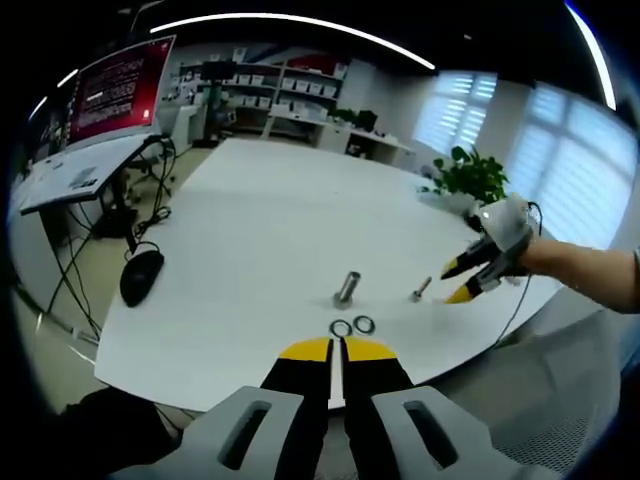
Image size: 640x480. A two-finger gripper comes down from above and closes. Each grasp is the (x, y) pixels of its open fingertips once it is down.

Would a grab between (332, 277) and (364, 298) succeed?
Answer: Yes

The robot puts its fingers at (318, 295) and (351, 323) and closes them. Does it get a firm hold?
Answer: No

